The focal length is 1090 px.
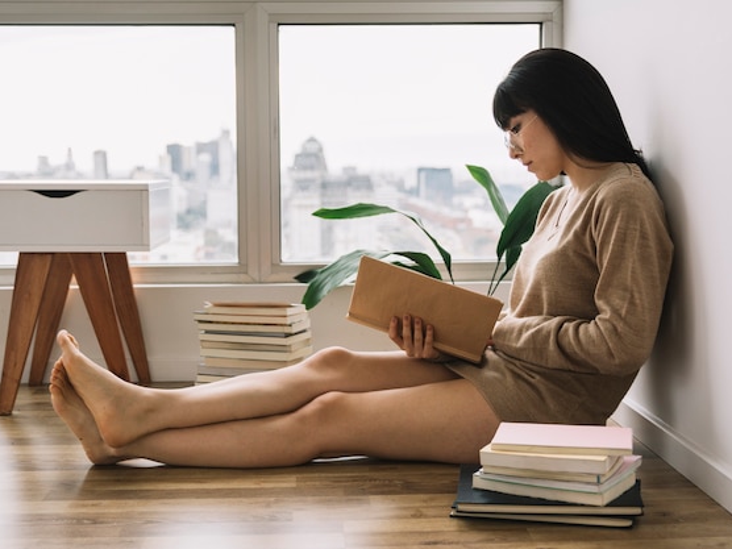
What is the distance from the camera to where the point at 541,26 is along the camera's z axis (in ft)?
13.1

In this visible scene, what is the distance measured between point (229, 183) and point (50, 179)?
0.65 m

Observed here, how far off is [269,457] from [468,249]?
5.49ft

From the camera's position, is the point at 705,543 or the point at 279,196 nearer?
the point at 705,543

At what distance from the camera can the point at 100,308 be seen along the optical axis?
3626 mm

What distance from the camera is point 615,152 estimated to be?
2.55 meters

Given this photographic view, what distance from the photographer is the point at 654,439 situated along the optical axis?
279 cm

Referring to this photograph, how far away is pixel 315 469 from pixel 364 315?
40 cm

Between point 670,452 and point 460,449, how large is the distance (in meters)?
0.54

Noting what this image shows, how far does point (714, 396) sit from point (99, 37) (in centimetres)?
260

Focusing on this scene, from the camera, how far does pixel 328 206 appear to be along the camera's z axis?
4030mm

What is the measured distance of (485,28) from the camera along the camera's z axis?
3.99m

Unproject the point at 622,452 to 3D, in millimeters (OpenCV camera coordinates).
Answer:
(505, 351, 2144)

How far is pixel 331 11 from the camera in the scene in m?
3.91

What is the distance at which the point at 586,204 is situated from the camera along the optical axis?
2.48 m

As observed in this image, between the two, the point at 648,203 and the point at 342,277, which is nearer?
the point at 648,203

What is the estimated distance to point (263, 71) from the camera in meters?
3.91

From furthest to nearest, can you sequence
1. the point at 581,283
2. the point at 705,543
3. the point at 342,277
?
the point at 342,277 → the point at 581,283 → the point at 705,543

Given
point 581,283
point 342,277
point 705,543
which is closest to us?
point 705,543

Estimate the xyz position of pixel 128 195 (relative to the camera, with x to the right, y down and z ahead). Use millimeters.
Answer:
(-766, -254, 3492)

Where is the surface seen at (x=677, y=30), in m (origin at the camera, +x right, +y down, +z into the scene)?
(0.74, -0.58, 2.57)

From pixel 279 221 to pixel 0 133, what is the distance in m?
1.07
